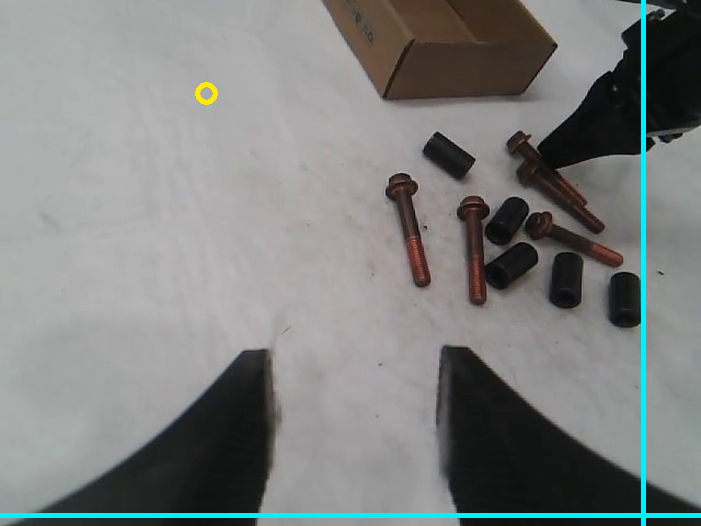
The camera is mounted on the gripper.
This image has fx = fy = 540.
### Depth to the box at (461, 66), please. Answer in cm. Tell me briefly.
It's 40.5cm away.

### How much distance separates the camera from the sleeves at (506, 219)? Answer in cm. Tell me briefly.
I'd say 34.0cm.

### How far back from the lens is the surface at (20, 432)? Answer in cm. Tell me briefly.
Its depth is about 19.5cm.

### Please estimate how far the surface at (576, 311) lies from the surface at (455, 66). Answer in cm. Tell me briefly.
Looks like 19.5cm.

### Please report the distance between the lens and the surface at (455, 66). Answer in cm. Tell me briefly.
Around 40.1cm.

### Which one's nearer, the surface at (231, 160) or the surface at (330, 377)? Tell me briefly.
I'd say the surface at (330, 377).

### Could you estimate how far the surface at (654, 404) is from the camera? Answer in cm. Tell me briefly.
It's about 30.9cm away.

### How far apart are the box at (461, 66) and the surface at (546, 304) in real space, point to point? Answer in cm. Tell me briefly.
Best guess: 18.8cm.

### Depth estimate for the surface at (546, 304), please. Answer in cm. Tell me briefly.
Maybe 32.7cm.

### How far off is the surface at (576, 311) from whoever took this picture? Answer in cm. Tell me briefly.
Looks like 33.2cm.

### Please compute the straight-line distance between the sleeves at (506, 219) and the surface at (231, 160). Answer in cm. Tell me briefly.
It's about 17.2cm.

